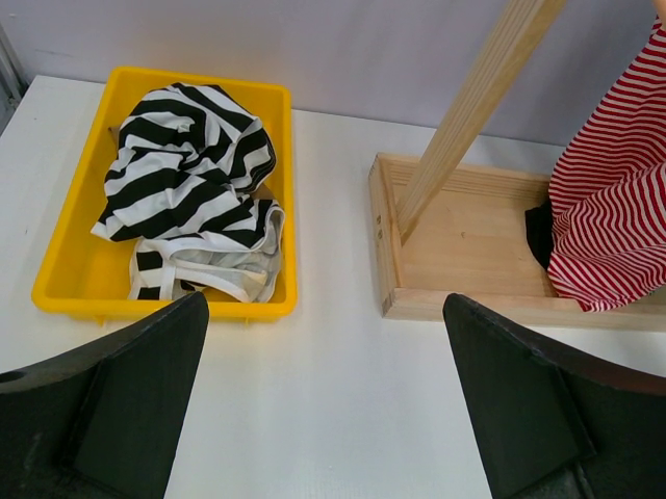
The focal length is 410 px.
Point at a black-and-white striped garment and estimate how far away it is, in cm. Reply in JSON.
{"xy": [195, 153], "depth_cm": 43.1}
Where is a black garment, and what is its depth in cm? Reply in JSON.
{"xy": [537, 217], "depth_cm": 62.9}
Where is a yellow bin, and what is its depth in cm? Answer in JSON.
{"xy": [81, 283], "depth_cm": 43.5}
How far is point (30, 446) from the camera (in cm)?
6.2
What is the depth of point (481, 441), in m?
0.12
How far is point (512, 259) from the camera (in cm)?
58.7
